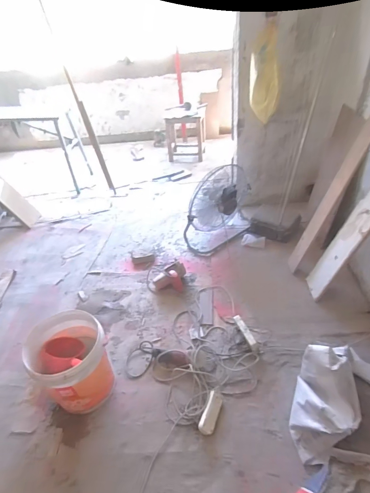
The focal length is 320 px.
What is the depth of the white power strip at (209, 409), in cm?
132.6
